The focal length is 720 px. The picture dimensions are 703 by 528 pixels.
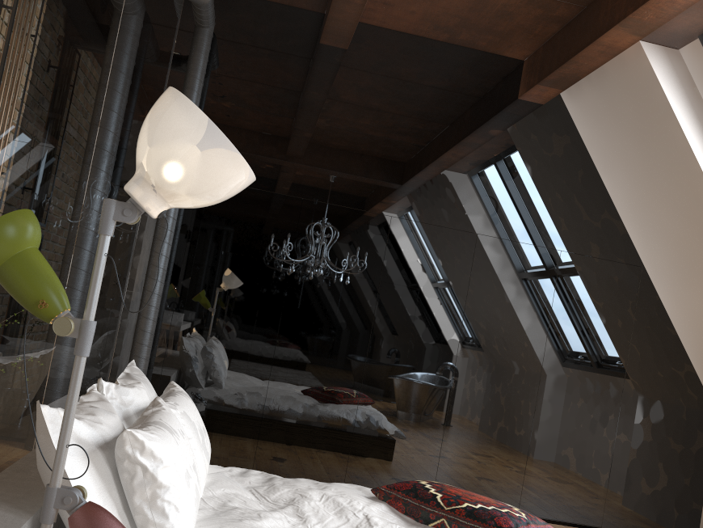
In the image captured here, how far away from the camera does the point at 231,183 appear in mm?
1470

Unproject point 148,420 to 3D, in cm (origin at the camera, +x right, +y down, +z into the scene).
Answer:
(-66, 50, 228)

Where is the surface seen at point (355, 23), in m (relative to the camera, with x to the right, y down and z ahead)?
(0.02, -1.60, 4.80)

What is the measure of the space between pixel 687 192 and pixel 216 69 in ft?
10.8

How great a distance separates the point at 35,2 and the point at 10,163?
0.41 metres

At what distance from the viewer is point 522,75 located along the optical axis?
17.9 feet

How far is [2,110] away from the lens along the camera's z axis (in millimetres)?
1742

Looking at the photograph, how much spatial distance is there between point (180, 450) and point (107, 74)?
1.45 meters

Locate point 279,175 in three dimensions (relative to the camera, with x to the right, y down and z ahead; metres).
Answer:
(-0.52, -0.64, 5.15)

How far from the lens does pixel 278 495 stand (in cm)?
301

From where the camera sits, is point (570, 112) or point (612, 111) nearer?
point (612, 111)

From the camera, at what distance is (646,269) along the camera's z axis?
553cm

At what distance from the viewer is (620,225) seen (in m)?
5.53

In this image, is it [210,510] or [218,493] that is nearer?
[210,510]

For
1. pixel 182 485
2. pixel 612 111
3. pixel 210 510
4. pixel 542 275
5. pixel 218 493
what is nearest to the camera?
pixel 182 485

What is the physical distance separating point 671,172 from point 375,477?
2.89 metres

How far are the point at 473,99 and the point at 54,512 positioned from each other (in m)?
4.60

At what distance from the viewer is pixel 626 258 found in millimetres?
5517

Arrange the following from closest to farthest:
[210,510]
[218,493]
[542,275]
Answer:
[210,510] < [218,493] < [542,275]

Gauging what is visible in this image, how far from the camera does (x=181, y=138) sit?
1.40 metres

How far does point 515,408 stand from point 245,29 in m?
3.39

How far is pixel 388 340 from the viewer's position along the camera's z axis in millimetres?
5198

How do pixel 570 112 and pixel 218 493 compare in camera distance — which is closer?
pixel 218 493
